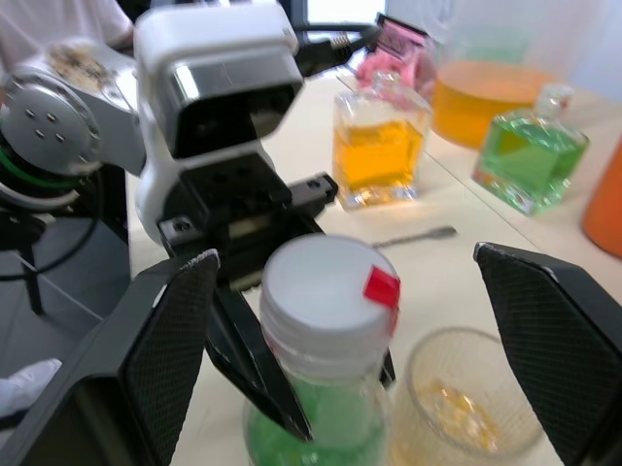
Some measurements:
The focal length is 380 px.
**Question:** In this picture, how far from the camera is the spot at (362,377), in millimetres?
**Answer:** About 109 millimetres

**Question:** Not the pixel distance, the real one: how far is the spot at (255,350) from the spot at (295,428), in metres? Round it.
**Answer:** About 0.03 metres

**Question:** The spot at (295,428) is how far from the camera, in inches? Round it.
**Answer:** About 4 inches

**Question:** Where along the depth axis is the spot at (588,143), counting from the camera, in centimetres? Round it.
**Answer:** About 40 centimetres

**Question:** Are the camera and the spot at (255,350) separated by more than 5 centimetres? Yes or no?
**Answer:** Yes

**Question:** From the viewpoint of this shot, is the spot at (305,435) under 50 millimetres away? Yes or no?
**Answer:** No

